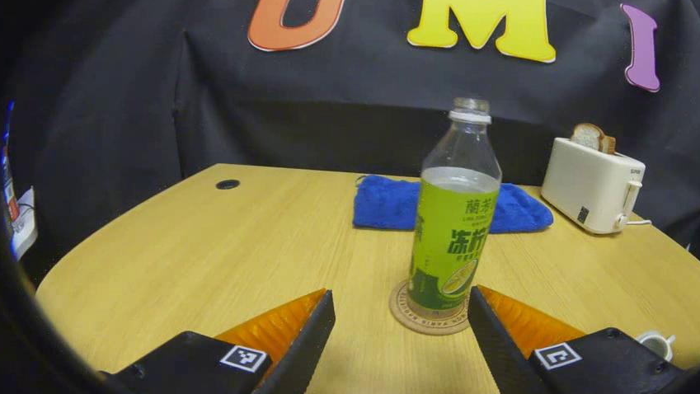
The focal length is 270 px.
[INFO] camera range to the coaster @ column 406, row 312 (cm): 19.7
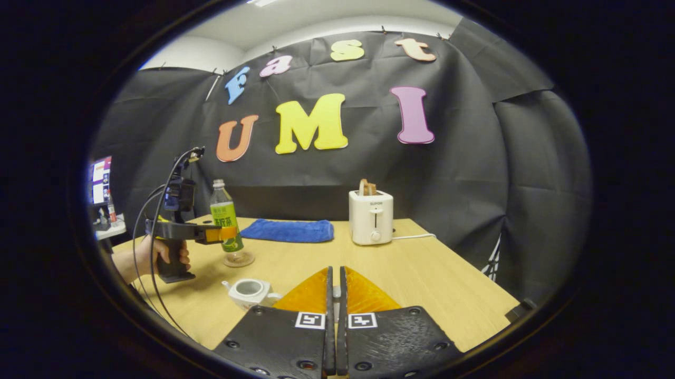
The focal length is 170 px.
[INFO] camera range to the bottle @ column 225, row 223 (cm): 30.4
